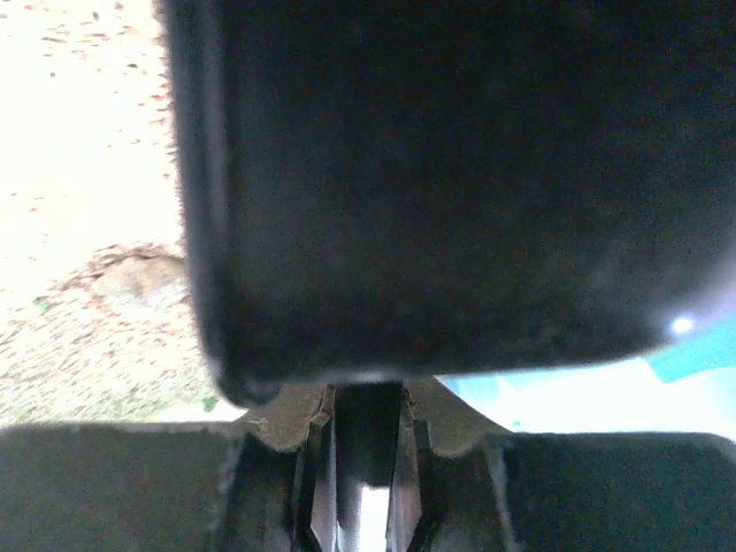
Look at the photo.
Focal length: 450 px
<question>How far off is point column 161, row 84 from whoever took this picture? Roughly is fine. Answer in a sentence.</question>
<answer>The estimated depth of point column 161, row 84 from the camera is 0.12 m.</answer>
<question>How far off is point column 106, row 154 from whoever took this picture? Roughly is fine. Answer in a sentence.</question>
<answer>The estimated depth of point column 106, row 154 from the camera is 0.13 m.</answer>
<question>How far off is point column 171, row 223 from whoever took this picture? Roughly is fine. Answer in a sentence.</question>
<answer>The estimated depth of point column 171, row 223 from the camera is 0.16 m.</answer>
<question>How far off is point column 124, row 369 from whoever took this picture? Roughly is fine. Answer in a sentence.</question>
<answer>The estimated depth of point column 124, row 369 from the camera is 0.21 m.</answer>
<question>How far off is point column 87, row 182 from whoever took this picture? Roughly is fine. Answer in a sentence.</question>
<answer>The estimated depth of point column 87, row 182 from the camera is 0.14 m.</answer>
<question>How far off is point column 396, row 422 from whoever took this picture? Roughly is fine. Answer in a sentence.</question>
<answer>The estimated depth of point column 396, row 422 from the camera is 0.09 m.</answer>
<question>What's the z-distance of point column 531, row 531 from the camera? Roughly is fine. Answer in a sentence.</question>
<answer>Point column 531, row 531 is at a depth of 0.03 m.</answer>
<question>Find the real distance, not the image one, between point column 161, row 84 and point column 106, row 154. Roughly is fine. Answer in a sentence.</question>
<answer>In the real scene, point column 161, row 84 and point column 106, row 154 are separated by 0.03 m, point to point.</answer>
